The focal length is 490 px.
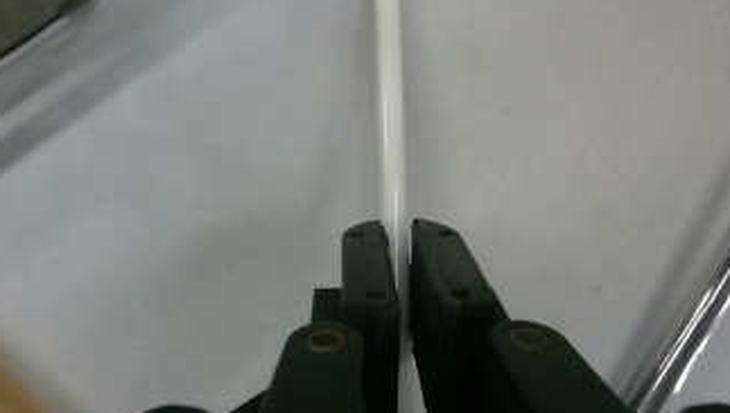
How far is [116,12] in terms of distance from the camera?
14.0 centimetres

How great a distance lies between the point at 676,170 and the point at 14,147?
188 mm

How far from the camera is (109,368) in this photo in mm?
126

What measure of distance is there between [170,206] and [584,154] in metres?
0.12

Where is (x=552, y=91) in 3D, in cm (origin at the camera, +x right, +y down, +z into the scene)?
(5.5, -3.4, 14.6)

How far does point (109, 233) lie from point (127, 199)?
0.01 metres

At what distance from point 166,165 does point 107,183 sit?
1.7cm

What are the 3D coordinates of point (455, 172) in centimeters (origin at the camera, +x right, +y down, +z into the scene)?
(2.6, -0.9, 14.1)

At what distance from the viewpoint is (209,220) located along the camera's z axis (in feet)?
0.44

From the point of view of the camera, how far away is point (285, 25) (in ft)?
0.47

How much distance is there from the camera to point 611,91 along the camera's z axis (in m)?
0.15

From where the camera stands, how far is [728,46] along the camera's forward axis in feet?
0.50

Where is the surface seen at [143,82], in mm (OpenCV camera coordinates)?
(-62, -35, 138)

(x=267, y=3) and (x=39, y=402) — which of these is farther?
(x=267, y=3)

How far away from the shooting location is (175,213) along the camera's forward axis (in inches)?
5.25

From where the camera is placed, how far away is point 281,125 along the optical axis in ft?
0.46

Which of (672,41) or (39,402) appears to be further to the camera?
(672,41)

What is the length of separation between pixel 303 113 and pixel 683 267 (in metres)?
0.12

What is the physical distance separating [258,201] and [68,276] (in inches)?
2.13

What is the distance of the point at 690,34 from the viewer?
0.15 meters

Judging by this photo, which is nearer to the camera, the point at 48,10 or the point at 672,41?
the point at 48,10
